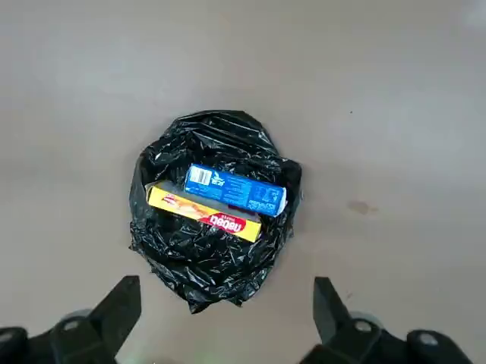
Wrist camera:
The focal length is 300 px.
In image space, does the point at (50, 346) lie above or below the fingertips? Below.
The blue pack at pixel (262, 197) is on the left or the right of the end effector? Right.
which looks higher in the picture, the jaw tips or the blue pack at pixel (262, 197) The blue pack at pixel (262, 197).
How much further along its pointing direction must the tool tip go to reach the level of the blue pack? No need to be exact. 39cm.
